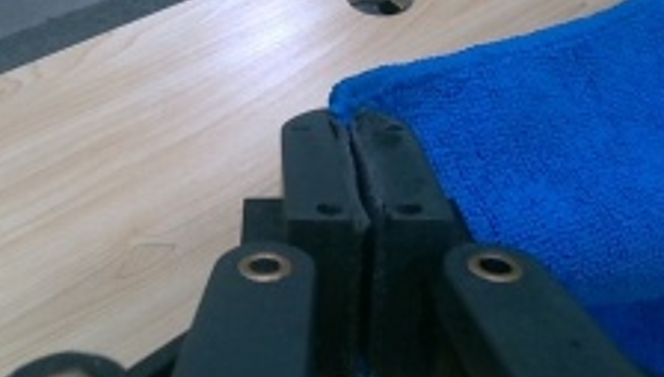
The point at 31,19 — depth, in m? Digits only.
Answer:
1.386
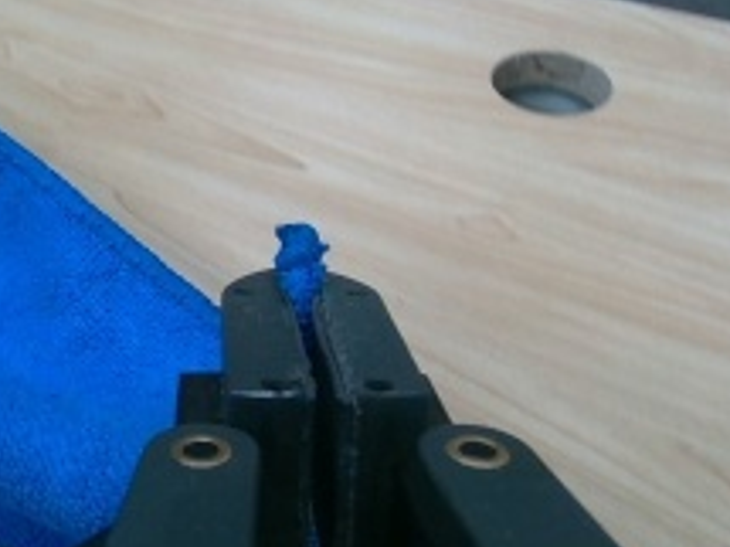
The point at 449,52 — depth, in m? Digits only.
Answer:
0.353
